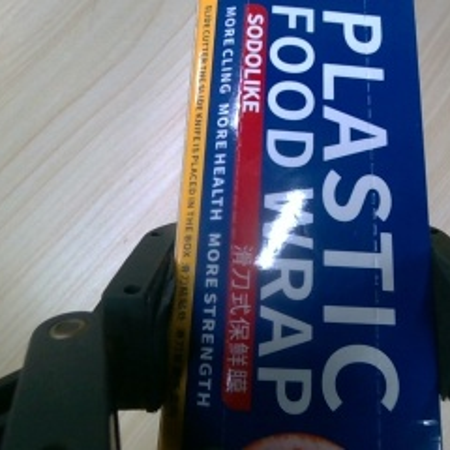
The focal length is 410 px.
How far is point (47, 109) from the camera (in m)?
0.244
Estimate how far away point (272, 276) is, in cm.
8.3
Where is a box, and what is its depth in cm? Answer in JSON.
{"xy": [302, 368], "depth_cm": 7.7}
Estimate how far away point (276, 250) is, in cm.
8.5
